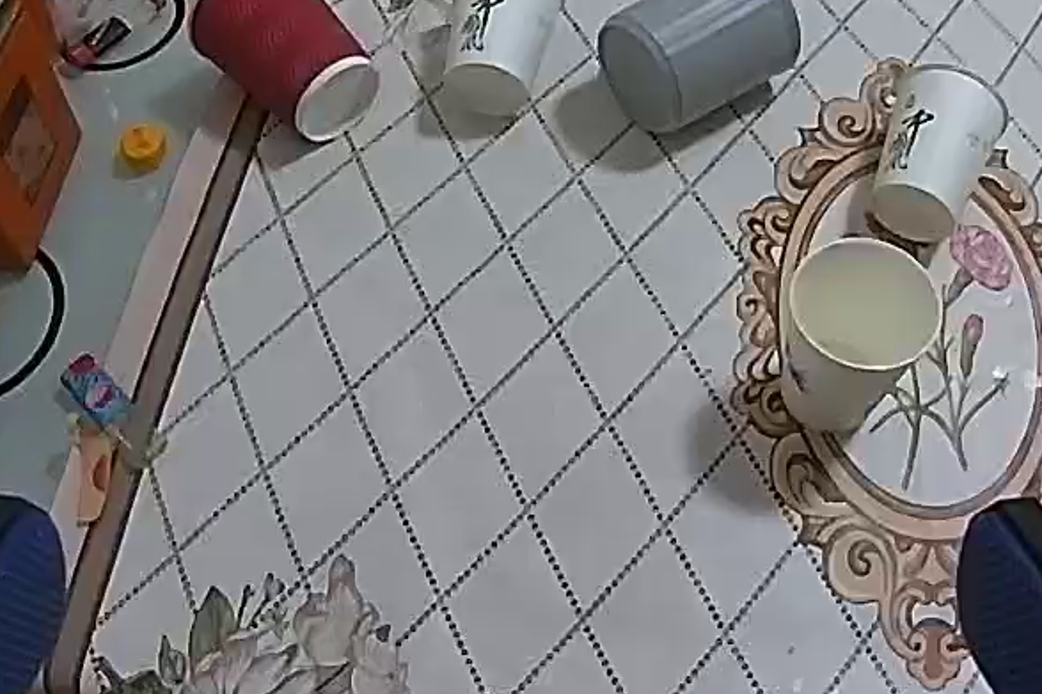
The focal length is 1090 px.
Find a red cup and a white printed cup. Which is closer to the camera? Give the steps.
Red cup: at (263, 18), depth ≈ 65.4 cm
White printed cup: at (854, 307), depth ≈ 49.7 cm
Compare the depths: 49.7 < 65.4
Closer to the camera: white printed cup
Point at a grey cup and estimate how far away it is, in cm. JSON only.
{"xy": [718, 34], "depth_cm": 63.6}
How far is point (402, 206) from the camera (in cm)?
65.3
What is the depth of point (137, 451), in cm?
55.2
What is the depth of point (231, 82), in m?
0.722
